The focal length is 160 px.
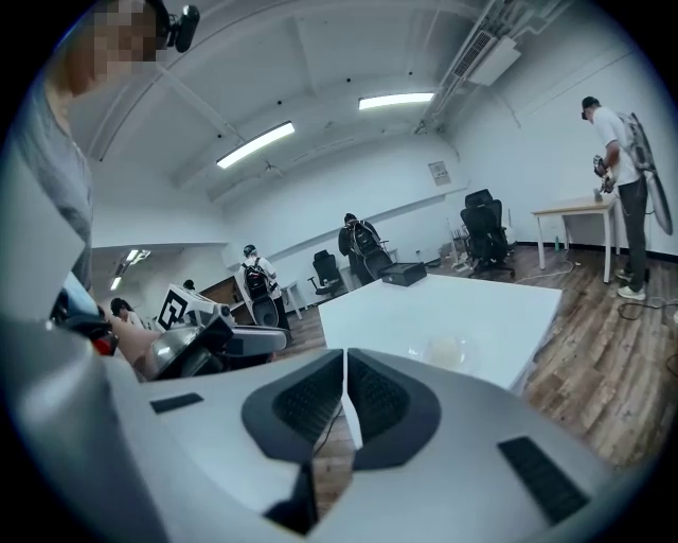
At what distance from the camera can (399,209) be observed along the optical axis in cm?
313.1

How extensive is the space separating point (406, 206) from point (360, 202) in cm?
98.4

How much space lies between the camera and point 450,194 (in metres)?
3.06

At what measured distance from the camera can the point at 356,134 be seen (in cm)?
254.4

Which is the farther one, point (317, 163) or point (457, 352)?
point (317, 163)

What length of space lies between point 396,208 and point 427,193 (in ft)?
2.66

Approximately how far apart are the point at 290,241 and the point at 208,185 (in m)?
2.15

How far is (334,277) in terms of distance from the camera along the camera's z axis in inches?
129.29

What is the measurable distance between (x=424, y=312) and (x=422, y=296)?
4.81 inches

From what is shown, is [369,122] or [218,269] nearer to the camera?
[369,122]

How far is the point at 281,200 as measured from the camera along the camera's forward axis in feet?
10.02

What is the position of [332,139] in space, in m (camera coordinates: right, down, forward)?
(-0.216, -2.517, 2.555)

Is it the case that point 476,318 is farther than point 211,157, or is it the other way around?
point 211,157

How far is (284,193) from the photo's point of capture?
3.03 metres

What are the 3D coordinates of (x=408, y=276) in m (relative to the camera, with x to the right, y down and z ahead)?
(0.308, 0.026, 0.726)

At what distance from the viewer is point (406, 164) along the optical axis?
293.4 centimetres

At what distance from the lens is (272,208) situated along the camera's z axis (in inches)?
121.22

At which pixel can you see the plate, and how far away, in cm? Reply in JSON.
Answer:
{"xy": [450, 350], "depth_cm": 28.2}
